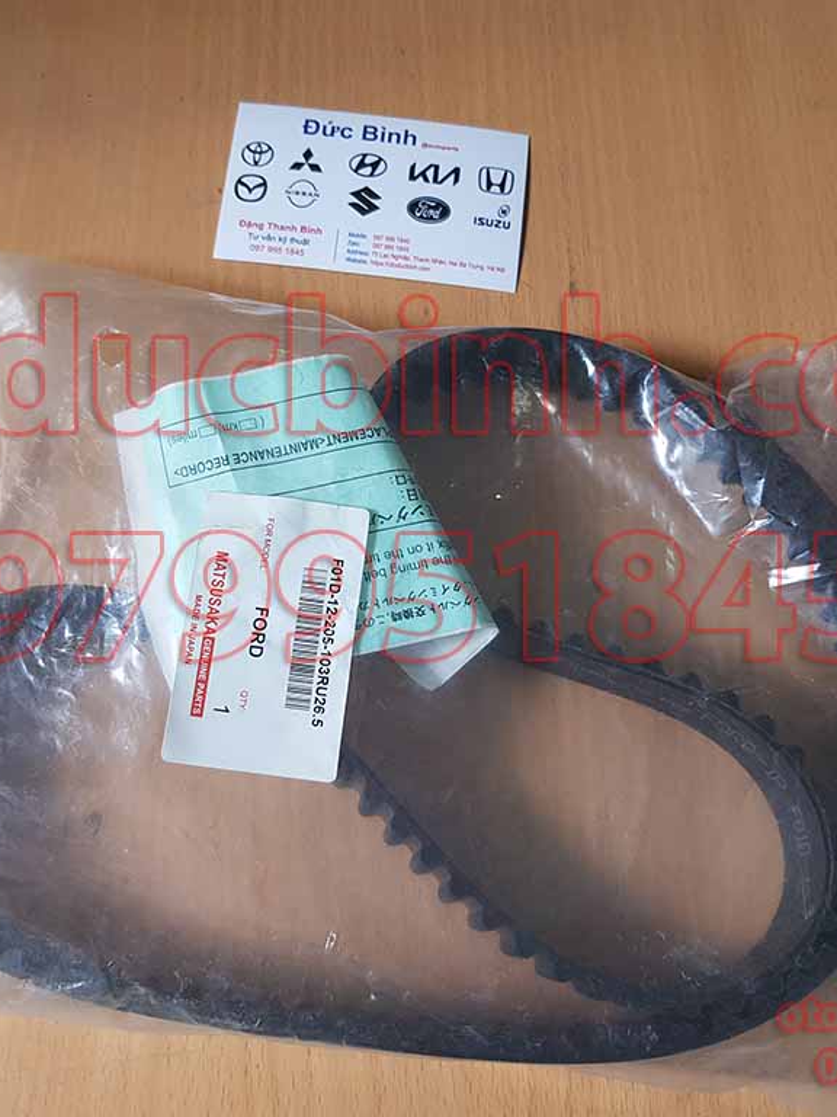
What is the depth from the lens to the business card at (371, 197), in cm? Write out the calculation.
Opposite edges: (223, 181), (524, 215)
Physical span across the view: about 9.1 cm
Apparent span = sqrt((524 - 223)^2 + (215 - 181)^2) = 303 px
Focal length: about 1120 px
Distance = focal length * physical span / apparent span = 1120 * 9.1 / 303 = 33.6 cm
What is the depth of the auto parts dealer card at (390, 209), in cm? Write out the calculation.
Opposite edges: (223, 181), (524, 215)
Physical span across the view: about 9.1 cm
Apparent span = sqrt((524 - 223)^2 + (215 - 181)^2) = 303 px
Distance = focal length * physical span / apparent span = 1120 * 9.1 / 303 = 33.6 cm
